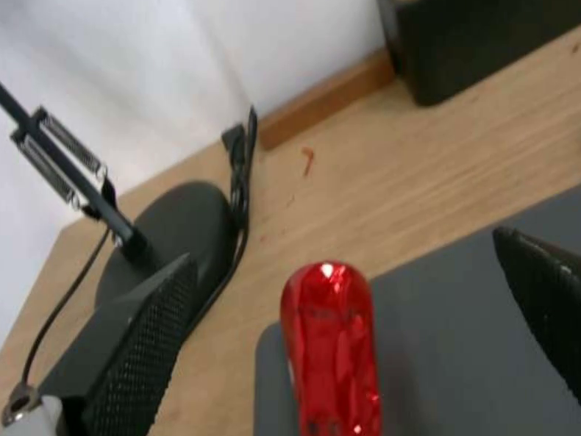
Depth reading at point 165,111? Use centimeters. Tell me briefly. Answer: Somewhere near 42.0 cm.
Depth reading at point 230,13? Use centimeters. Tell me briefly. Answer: Somewhere near 36.4 cm.
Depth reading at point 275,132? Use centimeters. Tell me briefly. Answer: Somewhere near 41.8 cm.
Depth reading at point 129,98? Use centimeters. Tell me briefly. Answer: Somewhere near 41.2 cm.
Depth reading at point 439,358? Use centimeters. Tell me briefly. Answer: Somewhere near 21.0 cm.
